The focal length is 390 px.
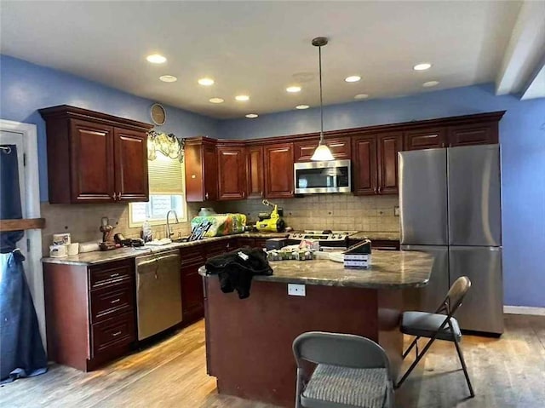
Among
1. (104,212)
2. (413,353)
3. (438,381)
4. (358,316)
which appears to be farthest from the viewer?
(104,212)

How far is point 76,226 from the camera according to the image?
391 cm

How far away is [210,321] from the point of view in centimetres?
290

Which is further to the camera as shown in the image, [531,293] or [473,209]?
[531,293]

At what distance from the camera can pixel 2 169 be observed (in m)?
3.34

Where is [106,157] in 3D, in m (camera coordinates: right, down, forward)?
(-1.62, -0.46, 3.87)

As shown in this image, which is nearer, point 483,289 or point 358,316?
point 358,316

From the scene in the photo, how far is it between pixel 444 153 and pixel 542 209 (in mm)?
1584

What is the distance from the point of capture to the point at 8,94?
336cm

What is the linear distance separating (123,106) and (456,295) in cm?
387

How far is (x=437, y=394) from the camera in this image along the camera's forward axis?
2818mm

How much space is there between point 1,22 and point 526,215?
17.5ft

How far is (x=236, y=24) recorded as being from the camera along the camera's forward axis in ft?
9.44

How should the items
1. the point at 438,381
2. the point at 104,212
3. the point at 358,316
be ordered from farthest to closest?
the point at 104,212 → the point at 438,381 → the point at 358,316

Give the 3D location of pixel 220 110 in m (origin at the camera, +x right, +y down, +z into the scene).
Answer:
(-0.73, -1.33, 5.60)

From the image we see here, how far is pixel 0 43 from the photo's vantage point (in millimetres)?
3090

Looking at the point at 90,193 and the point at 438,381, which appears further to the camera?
the point at 90,193

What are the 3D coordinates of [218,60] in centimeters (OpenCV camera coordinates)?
(-50, -131, 362)

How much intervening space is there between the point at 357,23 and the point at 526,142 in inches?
114

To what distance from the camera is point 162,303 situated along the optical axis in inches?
161

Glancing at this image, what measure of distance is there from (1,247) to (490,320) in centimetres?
450

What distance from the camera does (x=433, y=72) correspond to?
4.16m

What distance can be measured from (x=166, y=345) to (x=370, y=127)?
3.42 m
